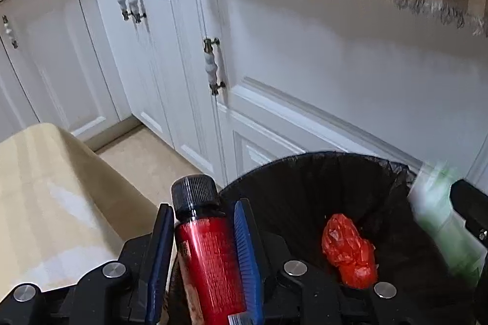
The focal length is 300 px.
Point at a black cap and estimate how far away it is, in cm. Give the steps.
Location: (192, 192)
Edges: (172, 197), (216, 189)
Apparent size = √((216 - 172)² + (197 - 189)²) = 45 px
Actual size ≈ 1.9 cm
Depth = focal length · actual size / apparent size = 300 · 1.9 / 45 = 12.7 cm
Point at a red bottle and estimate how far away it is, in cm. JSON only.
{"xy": [222, 324], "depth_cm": 8.5}
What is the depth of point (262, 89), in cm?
50.4
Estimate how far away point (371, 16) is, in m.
0.28
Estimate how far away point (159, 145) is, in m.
1.18
